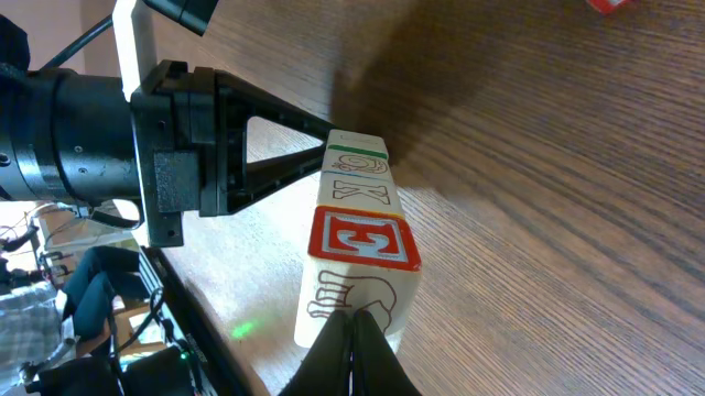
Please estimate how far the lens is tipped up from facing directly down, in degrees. 45
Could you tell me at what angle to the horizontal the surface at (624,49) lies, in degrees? 0
